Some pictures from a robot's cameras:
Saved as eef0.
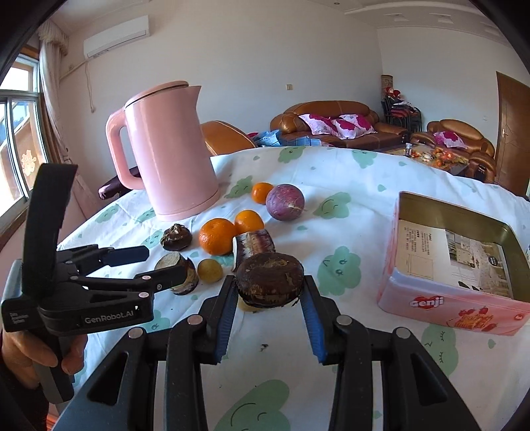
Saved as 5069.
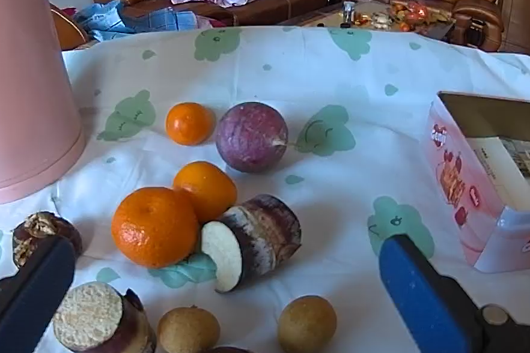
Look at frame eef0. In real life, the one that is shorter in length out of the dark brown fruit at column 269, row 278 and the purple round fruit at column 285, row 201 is the dark brown fruit.
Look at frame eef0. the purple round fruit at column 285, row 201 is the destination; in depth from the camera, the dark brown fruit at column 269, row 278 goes farther
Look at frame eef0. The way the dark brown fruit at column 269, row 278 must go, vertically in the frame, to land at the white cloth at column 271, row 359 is down.
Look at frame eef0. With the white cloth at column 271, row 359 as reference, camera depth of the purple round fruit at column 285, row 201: farther.
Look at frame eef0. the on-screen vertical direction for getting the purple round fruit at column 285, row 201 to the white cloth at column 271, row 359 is down
